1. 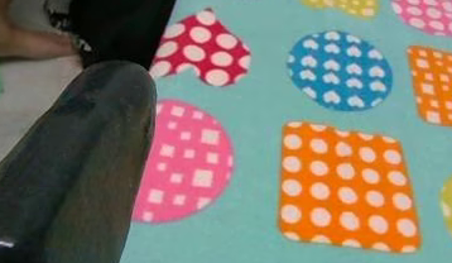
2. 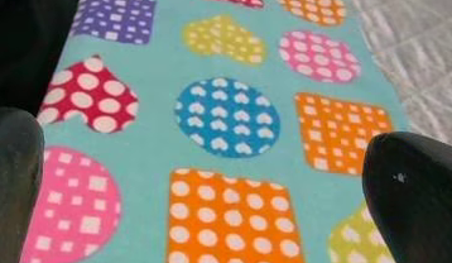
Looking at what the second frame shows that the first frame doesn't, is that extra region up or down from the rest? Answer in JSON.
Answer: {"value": "up"}
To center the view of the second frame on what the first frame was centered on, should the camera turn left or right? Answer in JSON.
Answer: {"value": "left"}
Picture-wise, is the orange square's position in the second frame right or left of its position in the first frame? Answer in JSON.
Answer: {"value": "left"}
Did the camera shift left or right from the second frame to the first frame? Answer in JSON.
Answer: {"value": "left"}
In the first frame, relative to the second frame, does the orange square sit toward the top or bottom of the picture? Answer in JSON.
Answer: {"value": "top"}
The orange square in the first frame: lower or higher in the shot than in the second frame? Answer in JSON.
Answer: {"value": "higher"}
